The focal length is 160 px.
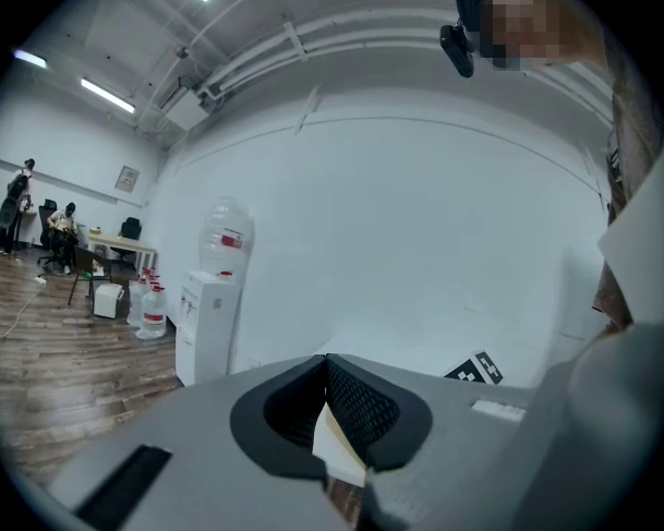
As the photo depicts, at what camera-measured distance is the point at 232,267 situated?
994mm

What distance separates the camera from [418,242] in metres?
0.746

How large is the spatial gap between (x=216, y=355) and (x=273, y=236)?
0.926 m

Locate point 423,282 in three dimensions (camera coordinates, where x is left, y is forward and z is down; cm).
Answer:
(-42.8, 71.5, 8.0)

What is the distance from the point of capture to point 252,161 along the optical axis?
1.228 metres

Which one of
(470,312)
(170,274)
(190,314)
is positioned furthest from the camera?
(170,274)

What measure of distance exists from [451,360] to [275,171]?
5.243 feet

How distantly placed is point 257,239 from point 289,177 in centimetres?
48.9

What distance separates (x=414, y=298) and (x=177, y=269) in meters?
2.254

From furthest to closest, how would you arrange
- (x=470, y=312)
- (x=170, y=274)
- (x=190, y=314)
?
(x=170, y=274) → (x=190, y=314) → (x=470, y=312)

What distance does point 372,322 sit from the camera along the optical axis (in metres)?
0.762

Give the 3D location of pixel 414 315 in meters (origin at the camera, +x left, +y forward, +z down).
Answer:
(-0.387, 0.707, 0.232)

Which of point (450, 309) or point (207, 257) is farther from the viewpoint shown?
point (207, 257)

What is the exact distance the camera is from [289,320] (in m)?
0.901

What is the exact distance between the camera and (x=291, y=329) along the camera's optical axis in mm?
888

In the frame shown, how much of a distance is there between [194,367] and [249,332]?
1.443ft

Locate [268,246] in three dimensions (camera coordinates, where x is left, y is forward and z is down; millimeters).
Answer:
(409, 1019, -121)

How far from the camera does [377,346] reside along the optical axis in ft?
2.410

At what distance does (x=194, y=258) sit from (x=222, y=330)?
0.877 m

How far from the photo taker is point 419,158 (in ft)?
2.591

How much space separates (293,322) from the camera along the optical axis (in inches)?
35.03

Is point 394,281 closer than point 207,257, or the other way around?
point 394,281
